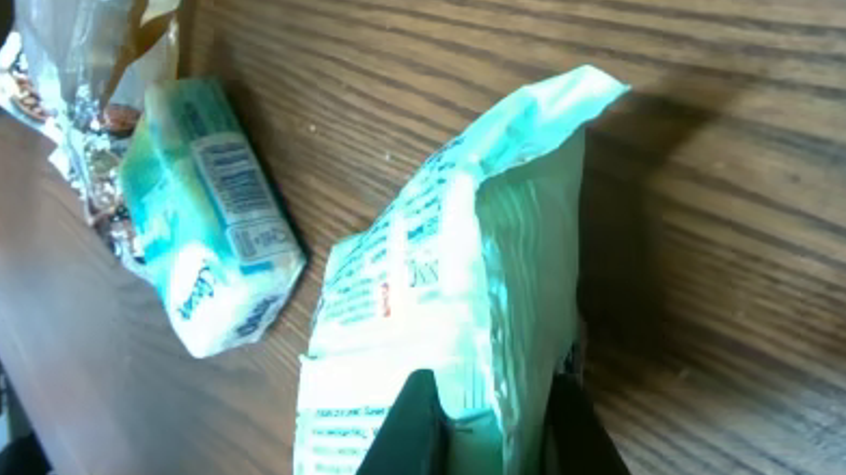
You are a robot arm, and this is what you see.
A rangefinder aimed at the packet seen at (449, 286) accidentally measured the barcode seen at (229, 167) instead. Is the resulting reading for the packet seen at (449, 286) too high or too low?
too high
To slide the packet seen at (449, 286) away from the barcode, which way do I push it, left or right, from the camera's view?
right
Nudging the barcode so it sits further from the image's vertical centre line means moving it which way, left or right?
left
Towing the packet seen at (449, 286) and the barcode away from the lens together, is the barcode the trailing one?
no
